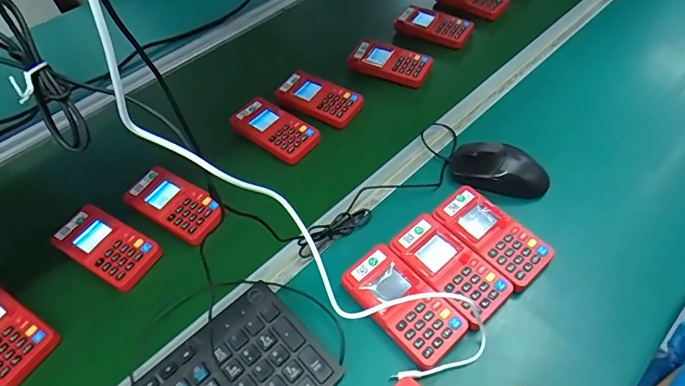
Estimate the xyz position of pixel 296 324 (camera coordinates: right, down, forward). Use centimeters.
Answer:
(-4.4, 12.6, 41.7)

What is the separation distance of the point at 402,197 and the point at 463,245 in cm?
9.1

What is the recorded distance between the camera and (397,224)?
0.498 m

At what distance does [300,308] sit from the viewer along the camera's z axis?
43.9 centimetres

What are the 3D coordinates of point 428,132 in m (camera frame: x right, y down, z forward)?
(0.113, -0.080, 0.575)

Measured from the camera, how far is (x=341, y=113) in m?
0.605

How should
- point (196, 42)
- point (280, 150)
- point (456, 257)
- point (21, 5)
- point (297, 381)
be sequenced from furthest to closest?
1. point (21, 5)
2. point (196, 42)
3. point (280, 150)
4. point (456, 257)
5. point (297, 381)

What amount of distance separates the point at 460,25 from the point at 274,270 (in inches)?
19.25

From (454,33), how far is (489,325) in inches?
18.70

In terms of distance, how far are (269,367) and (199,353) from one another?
2.64 inches

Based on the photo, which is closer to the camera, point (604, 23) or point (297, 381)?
point (297, 381)

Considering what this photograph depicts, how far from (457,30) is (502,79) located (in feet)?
0.509

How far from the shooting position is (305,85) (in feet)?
2.068

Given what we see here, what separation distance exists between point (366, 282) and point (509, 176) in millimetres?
200

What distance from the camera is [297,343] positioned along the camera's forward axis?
0.406 metres

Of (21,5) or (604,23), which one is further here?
(21,5)

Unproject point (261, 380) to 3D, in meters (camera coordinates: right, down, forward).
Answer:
(-0.072, 0.167, 0.389)

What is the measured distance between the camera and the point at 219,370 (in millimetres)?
393

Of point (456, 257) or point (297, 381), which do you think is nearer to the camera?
point (297, 381)

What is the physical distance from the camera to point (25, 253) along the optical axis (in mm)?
757

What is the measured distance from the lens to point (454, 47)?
2.257 feet

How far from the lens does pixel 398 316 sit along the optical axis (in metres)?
0.412

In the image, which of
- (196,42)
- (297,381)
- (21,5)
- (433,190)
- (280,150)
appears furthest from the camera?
(21,5)
